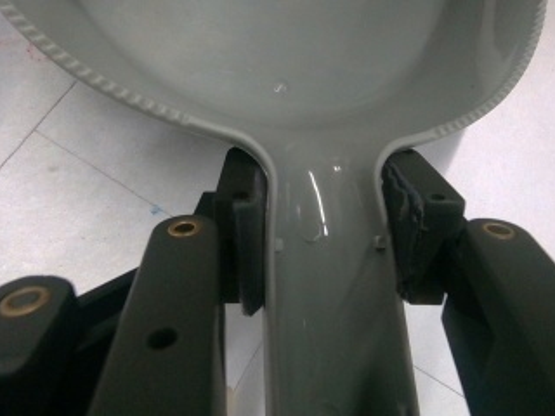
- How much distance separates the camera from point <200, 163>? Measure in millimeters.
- 123 millimeters.
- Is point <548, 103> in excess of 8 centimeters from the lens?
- Yes.
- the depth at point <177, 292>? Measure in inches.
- 2.4 inches.
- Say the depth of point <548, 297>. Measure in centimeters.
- 5.9 centimeters.
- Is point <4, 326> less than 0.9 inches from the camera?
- No.
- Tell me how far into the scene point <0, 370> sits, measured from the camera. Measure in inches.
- 1.9 inches.
